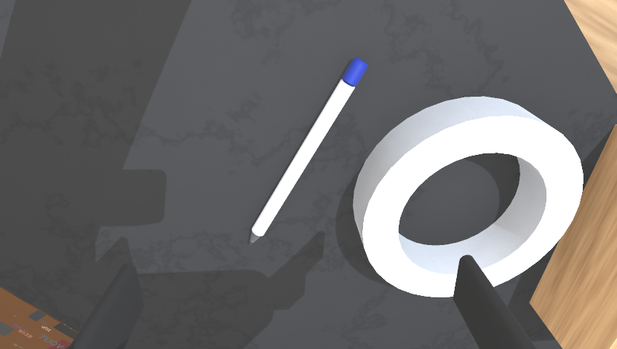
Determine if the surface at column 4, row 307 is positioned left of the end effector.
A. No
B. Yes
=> B. Yes
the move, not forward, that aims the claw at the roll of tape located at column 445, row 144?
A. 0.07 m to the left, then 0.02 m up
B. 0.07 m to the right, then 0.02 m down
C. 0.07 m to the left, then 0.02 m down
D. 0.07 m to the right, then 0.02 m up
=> D. 0.07 m to the right, then 0.02 m up
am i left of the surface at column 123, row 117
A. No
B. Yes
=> A. No
